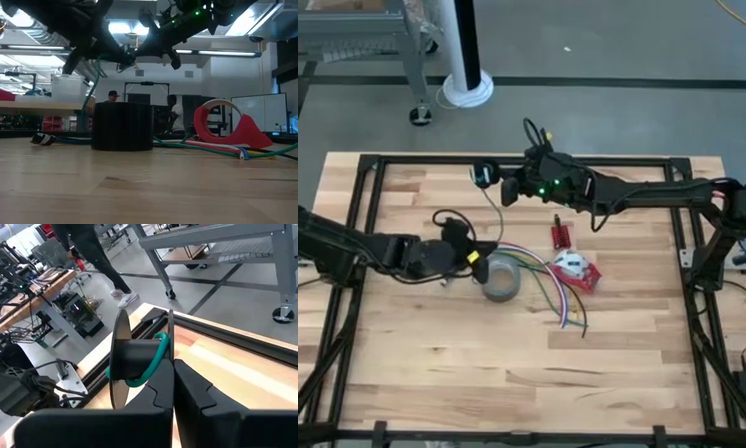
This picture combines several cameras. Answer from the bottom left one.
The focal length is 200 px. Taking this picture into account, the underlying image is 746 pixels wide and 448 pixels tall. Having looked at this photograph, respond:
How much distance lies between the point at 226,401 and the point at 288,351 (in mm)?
325

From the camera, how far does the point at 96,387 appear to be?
1.645 feet

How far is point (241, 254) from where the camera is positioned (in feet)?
4.012

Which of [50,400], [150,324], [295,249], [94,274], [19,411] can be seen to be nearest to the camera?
[19,411]

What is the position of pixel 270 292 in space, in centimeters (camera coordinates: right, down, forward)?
(95.8, -34.0, 154.8)

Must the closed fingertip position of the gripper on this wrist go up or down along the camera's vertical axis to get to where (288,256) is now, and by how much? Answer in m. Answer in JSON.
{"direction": "up", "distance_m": 0.422}

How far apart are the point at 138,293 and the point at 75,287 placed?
237.6cm

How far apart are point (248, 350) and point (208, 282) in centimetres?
185.6

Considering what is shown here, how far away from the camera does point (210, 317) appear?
169.3 centimetres

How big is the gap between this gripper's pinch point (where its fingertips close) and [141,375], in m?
0.020

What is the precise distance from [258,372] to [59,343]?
2.855 meters

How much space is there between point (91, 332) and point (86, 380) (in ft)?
6.728

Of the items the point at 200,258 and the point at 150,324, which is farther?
the point at 200,258

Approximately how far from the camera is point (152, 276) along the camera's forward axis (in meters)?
2.922

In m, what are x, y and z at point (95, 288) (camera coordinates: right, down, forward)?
(-1.033, -0.918, 3.882)

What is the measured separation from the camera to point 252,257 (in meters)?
1.179

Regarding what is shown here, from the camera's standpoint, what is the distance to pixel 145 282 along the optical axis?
288.9 cm

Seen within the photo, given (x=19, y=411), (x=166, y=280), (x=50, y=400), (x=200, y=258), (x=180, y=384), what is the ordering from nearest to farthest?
1. (x=180, y=384)
2. (x=19, y=411)
3. (x=50, y=400)
4. (x=200, y=258)
5. (x=166, y=280)

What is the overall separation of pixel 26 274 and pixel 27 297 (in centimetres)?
109.4

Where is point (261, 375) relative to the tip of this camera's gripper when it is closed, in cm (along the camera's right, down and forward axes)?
(17.5, 4.8, 22.0)

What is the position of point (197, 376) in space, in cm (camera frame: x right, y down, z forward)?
(2.0, 1.6, 8.1)

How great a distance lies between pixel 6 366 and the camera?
42.2cm

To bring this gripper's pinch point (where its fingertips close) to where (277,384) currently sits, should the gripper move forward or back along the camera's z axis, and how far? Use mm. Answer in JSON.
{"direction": "forward", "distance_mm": 199}

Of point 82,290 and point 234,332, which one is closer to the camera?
point 234,332

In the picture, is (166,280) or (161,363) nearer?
(161,363)

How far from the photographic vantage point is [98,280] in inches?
163.72

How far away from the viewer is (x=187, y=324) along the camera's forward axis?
0.504 meters
